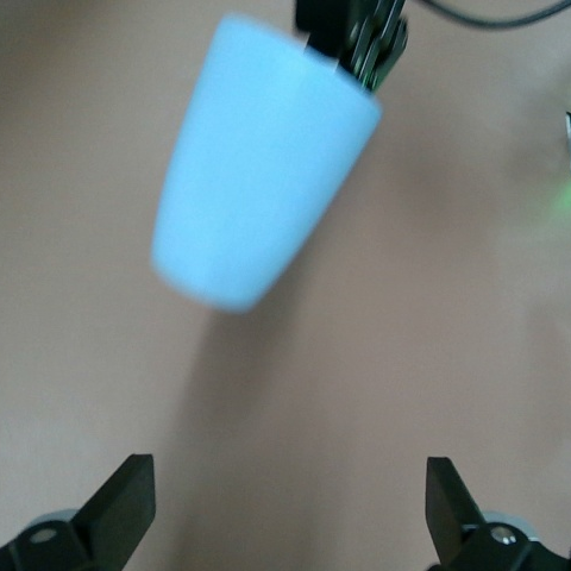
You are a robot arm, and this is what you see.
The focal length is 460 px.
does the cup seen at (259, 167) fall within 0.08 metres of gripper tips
no
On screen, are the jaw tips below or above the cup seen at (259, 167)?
below
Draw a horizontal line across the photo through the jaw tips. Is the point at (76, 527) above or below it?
below
